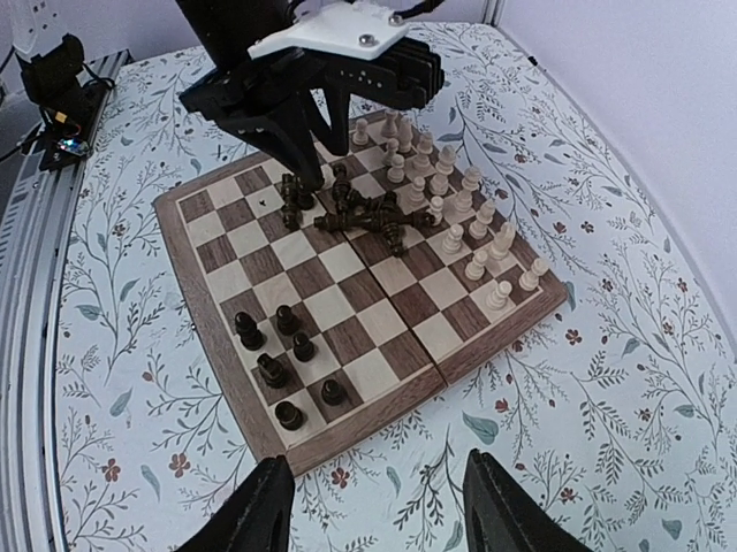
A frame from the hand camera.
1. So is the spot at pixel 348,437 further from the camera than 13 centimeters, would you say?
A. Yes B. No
A
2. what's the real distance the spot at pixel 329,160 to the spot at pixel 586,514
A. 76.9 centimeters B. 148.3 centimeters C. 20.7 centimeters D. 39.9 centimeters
D
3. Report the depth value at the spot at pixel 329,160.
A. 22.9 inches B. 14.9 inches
B
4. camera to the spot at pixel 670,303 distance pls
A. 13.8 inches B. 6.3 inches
A
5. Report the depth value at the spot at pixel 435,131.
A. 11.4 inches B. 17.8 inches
B
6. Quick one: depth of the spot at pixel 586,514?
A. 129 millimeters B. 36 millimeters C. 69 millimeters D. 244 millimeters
D
